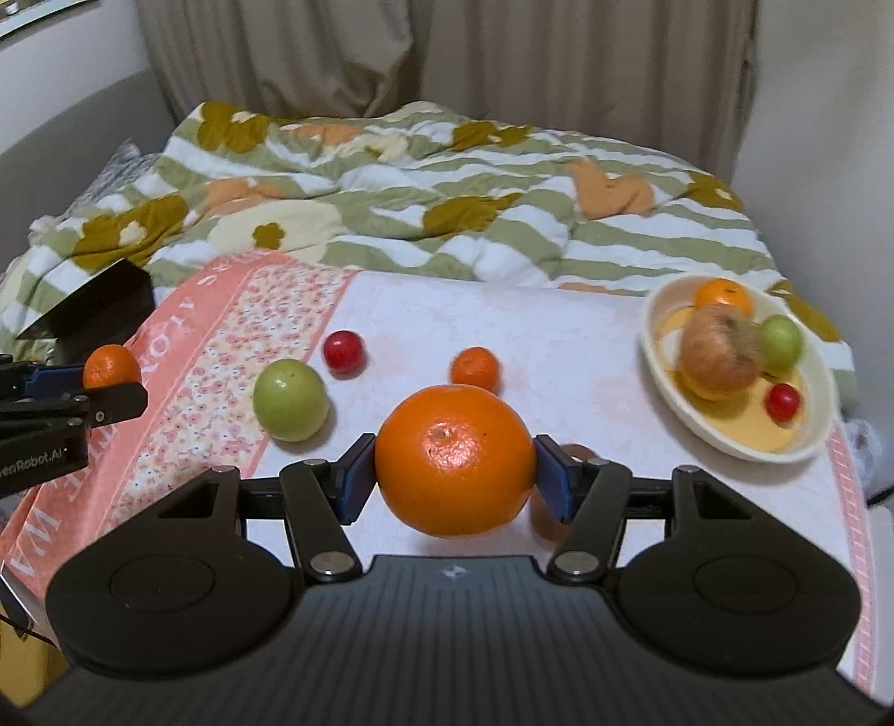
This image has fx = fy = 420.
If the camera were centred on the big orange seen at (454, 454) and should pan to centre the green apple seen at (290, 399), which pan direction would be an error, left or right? right
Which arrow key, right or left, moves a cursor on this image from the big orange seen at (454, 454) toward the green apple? left
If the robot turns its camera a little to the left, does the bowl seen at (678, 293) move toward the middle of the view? no
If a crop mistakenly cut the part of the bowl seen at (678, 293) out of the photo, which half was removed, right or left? right
